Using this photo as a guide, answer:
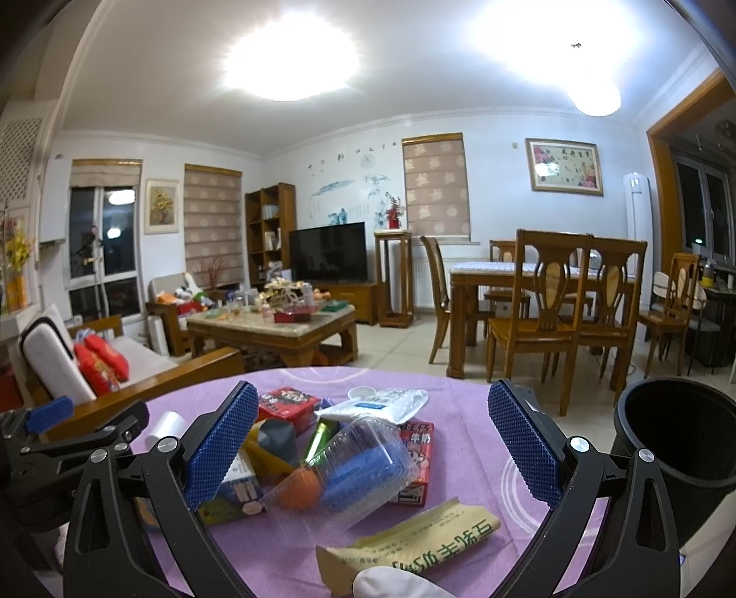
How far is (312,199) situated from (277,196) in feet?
1.792

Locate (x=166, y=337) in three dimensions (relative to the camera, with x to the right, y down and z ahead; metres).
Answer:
(-2.187, 0.316, 2.504)

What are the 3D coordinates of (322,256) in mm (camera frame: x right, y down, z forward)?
(-627, -684, 3690)

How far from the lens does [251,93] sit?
7.388ft

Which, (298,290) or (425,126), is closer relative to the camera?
(298,290)

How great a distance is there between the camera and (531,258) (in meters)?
2.888

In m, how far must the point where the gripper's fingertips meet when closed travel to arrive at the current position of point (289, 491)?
0.110

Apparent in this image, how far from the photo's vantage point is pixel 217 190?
356.3cm

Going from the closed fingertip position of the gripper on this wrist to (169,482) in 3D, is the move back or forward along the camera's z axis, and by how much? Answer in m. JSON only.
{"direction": "back", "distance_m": 0.084}

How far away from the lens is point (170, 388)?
2.509 ft

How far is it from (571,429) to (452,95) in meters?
3.471

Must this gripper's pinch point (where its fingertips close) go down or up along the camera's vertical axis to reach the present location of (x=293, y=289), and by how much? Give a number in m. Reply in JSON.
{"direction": "up", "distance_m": 0.198}

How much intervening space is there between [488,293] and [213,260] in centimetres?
360.6

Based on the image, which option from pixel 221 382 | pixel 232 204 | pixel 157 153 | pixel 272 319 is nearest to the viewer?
pixel 221 382

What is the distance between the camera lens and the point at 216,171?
3473mm

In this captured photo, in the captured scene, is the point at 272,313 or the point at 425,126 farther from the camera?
the point at 425,126

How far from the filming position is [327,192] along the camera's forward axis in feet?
12.812

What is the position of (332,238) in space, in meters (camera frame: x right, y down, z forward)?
(-0.483, -0.900, 3.588)

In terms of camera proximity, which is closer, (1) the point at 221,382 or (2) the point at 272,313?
(1) the point at 221,382

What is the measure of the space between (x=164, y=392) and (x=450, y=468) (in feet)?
3.019

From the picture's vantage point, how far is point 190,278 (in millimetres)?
3128

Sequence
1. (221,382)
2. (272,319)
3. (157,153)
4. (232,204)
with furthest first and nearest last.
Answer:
1. (232,204)
2. (157,153)
3. (272,319)
4. (221,382)

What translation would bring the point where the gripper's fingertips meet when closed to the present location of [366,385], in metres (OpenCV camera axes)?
(-0.006, 0.075, 0.276)

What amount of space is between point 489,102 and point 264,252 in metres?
3.832

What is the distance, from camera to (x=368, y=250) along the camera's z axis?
11.887 ft

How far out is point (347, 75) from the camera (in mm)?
2212

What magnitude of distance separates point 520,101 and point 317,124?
2.733m
